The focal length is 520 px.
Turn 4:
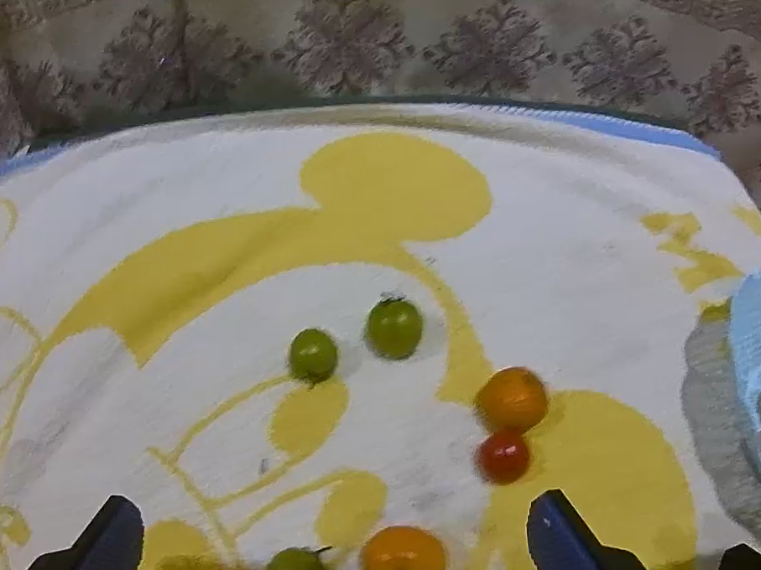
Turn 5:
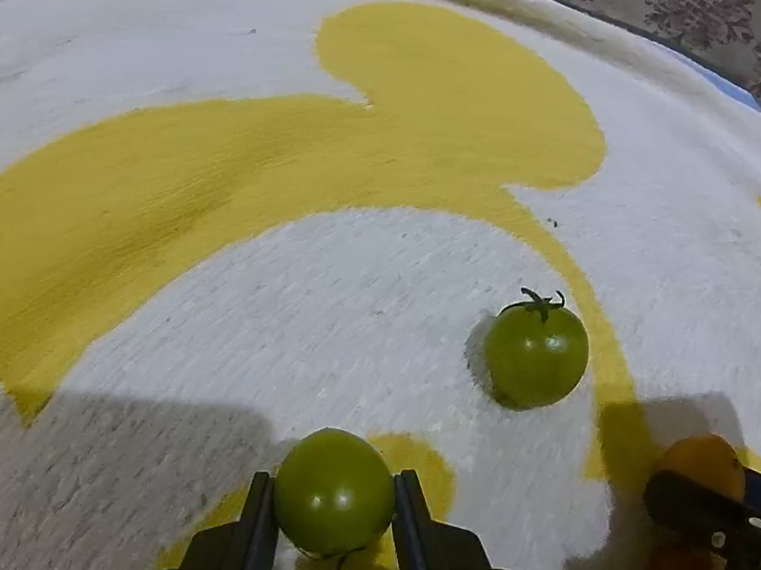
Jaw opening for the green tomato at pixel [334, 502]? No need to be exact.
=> I'd say 0.03 metres.
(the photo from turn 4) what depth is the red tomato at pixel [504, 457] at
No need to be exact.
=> About 0.26 metres.
